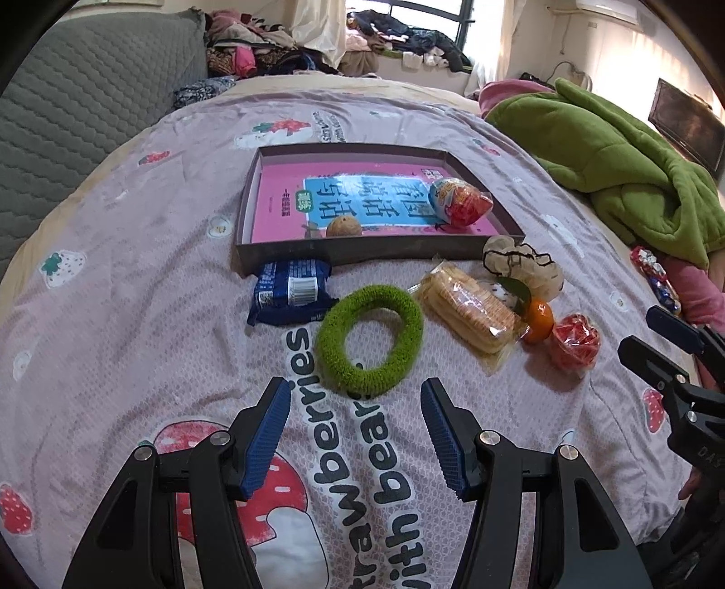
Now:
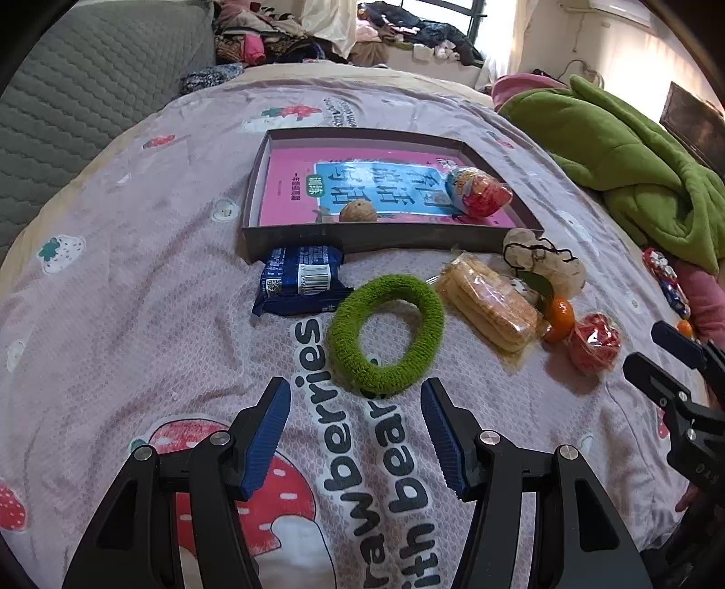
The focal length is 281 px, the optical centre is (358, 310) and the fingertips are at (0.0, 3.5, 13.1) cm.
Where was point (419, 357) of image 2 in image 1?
[400, 360]
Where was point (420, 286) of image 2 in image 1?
[400, 294]
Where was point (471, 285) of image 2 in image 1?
[449, 292]
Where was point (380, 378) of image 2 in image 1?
[364, 380]
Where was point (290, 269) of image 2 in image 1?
[281, 282]
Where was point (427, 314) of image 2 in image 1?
[407, 321]
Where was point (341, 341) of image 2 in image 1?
[327, 347]
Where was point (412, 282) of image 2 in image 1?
[392, 291]
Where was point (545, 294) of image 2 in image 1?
[524, 298]
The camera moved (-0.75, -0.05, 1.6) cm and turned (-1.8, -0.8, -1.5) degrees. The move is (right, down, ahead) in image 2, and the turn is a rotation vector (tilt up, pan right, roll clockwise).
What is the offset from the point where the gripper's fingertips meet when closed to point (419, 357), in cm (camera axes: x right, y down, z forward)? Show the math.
Match in image 1: (400, 360)
Lens distortion: too large to triangulate
Depth by eye ≈ 16.2 cm
Right of the camera = (x - centre x) × depth / focal length = (419 - 358) × 16.2 / 281 = 3.5 cm
Down from the camera = (y - centre y) × depth / focal length = (357 - 310) × 16.2 / 281 = 2.7 cm
From the fingertips = (right, down, depth) - fingertips = (3.5, 2.7, 16.2) - (0.0, 3.5, 13.1) = (3.5, -0.8, 3.1) cm
Would closing now pinch that exact spot? no
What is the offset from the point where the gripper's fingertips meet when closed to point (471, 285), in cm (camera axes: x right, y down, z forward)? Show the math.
Match in image 1: (449, 292)
Lens distortion: too large to triangulate
Depth by eye ≈ 18.5 cm
Right of the camera ≈ 7.9 cm
Down from the camera ≈ -1.8 cm
From the fingertips = (right, down, depth) - fingertips = (7.9, -1.8, 18.5) - (0.0, 3.5, 13.1) = (7.9, -5.3, 5.4) cm
Would closing now pinch that exact spot? no
